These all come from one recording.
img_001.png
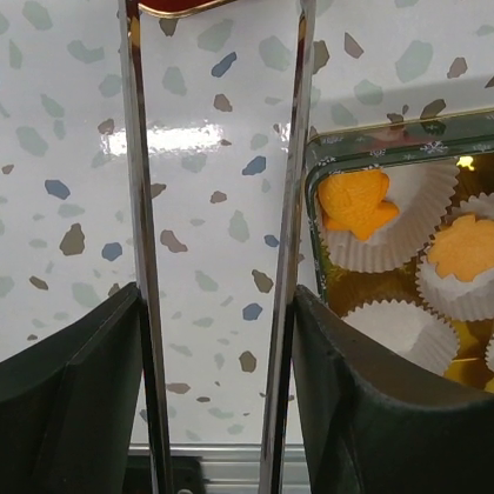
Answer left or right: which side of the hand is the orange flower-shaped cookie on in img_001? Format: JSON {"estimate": "right"}
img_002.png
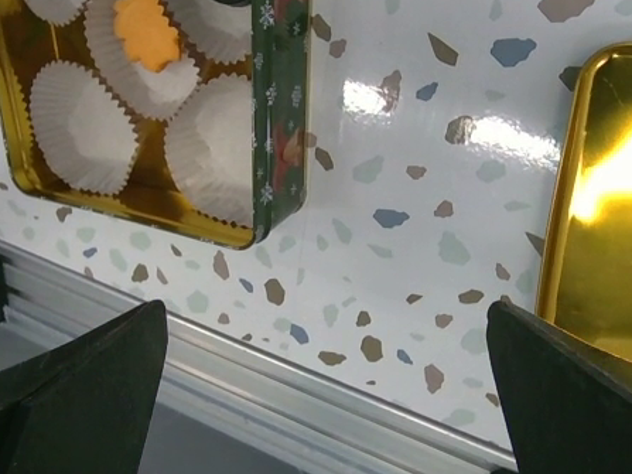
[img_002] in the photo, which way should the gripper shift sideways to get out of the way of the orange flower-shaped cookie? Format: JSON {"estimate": "right"}
